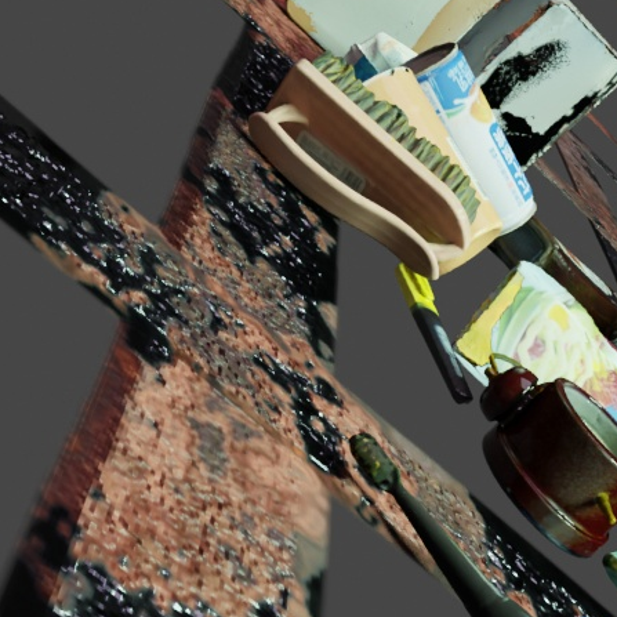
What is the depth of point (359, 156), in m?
0.713
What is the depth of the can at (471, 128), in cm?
89.5
